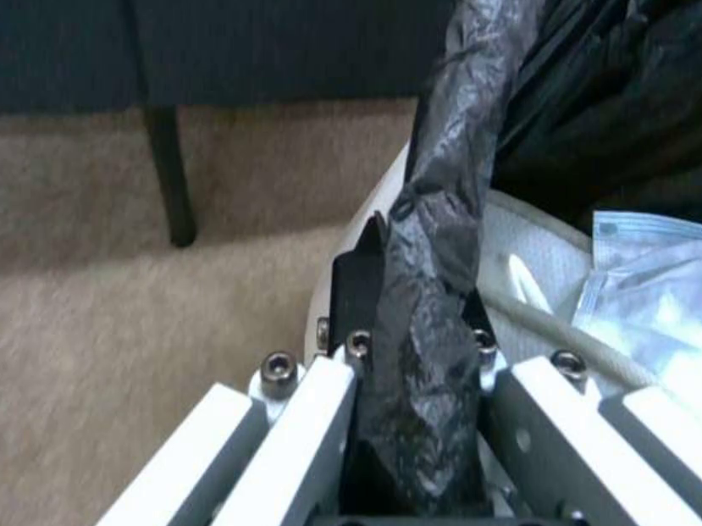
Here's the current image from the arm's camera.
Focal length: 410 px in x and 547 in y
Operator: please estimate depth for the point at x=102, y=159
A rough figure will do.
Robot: Looks like 18in.
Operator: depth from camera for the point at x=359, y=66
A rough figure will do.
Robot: The camera is 11in from the point at x=359, y=66.
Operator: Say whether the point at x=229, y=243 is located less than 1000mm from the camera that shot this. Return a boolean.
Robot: True
